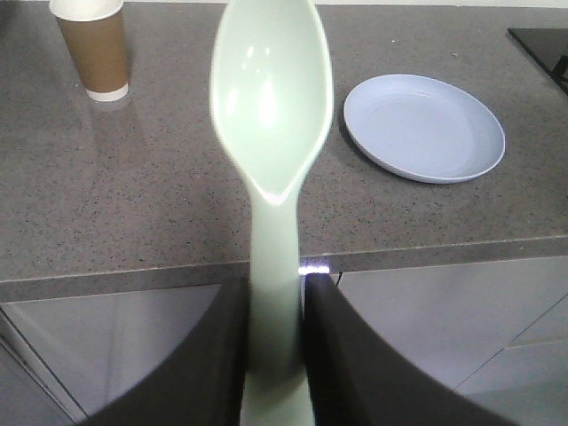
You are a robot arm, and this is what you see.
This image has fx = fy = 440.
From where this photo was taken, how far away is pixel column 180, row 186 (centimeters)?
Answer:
54.8 centimeters.
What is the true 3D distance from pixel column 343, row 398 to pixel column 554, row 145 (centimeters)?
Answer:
72.9 centimeters.
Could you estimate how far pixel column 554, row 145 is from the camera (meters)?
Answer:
0.662 meters.
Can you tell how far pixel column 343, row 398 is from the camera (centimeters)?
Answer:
6.9 centimeters.
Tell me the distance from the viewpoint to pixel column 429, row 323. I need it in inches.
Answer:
28.1 inches.
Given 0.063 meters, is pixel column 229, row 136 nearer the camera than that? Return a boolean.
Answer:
False
